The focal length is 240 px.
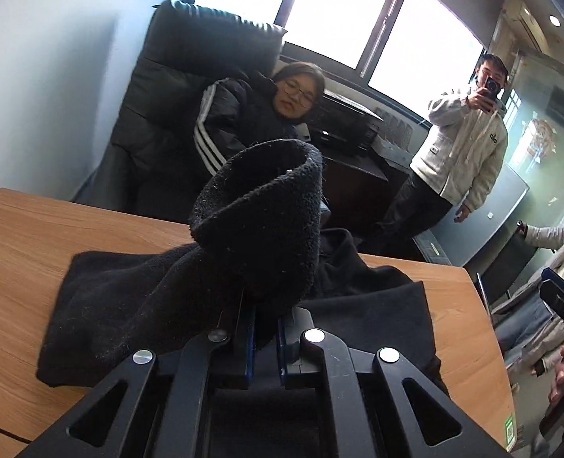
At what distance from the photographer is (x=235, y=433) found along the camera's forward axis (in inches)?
7.46

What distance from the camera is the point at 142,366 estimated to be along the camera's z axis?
0.054m

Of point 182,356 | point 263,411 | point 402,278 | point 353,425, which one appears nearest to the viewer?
point 353,425

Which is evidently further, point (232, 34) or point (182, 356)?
point (232, 34)

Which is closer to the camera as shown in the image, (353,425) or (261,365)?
(353,425)

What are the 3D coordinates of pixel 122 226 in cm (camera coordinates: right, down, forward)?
(-26.1, -0.3, 33.8)

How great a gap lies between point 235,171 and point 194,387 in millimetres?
87

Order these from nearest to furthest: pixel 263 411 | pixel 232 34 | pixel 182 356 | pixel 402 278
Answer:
1. pixel 182 356
2. pixel 263 411
3. pixel 402 278
4. pixel 232 34

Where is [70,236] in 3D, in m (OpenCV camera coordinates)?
(-0.339, 0.014, 0.282)

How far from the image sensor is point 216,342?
0.227ft

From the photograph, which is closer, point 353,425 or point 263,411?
point 353,425

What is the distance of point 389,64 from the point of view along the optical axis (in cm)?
140.7

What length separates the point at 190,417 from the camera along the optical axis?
4.0 cm

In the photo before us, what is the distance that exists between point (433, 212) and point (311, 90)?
92.0cm

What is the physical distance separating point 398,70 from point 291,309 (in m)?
2.047

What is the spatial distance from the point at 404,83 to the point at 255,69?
1421 millimetres

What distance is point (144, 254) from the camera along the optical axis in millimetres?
320

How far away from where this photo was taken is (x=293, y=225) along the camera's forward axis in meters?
0.078

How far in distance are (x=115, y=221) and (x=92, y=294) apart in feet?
0.507

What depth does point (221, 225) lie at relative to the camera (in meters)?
0.074

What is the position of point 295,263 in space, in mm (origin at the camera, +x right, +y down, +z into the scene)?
(5, 12, 84)

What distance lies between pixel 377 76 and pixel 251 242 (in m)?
1.954
